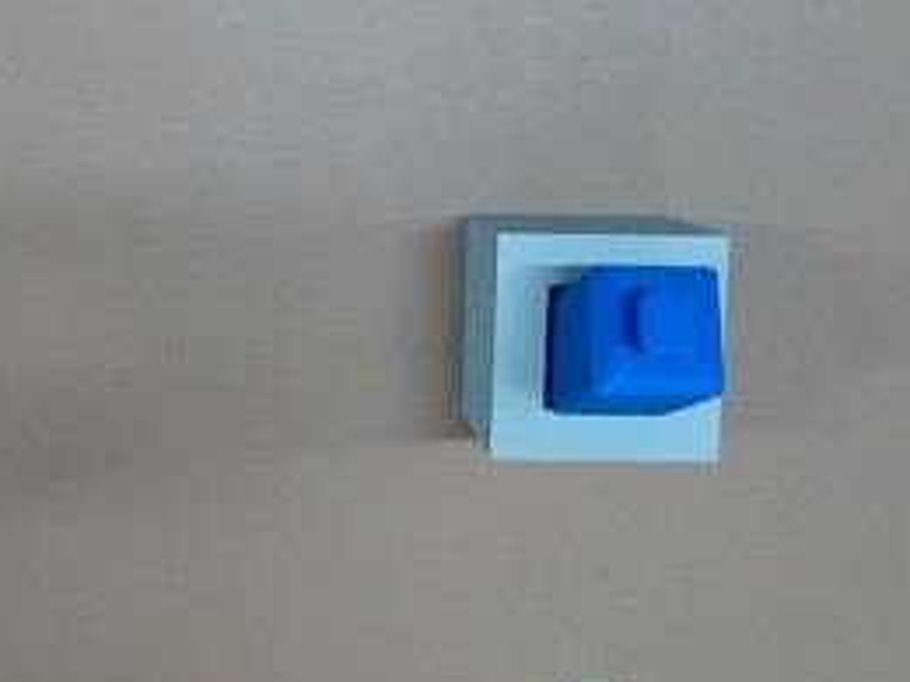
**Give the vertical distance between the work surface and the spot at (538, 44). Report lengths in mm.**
0 millimetres.

